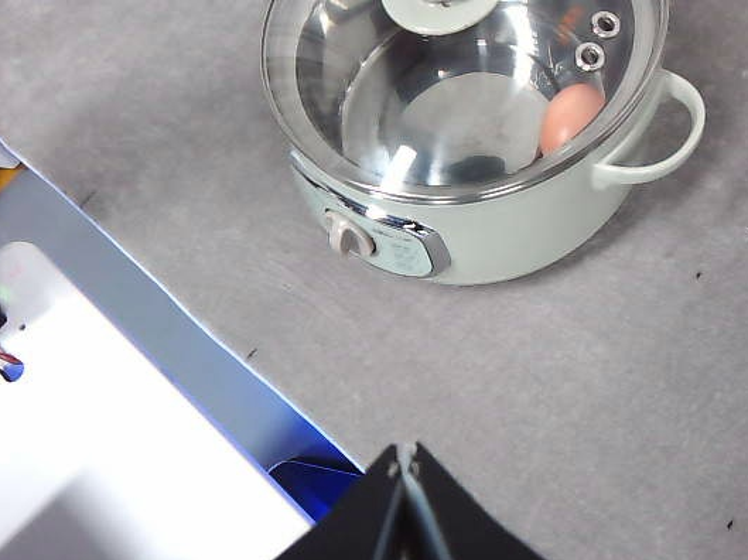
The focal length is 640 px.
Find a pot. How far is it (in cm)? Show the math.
Pixel: (494, 228)
Endpoints: (289, 142), (699, 142)
Apparent span = 699 − 289 = 410 px
Real span ≈ 23.0 cm
Distance = focal length × real span ÷ apparent span = 640 × 23.0 ÷ 410 = 35.9 cm
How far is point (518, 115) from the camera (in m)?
0.48
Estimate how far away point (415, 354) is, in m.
0.47
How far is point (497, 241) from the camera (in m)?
0.39
